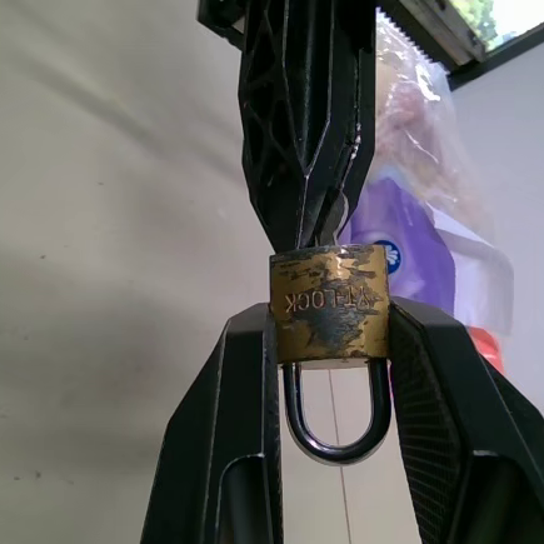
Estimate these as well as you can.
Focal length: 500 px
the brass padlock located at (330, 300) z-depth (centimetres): 9.5
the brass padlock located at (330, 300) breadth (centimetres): 2.3
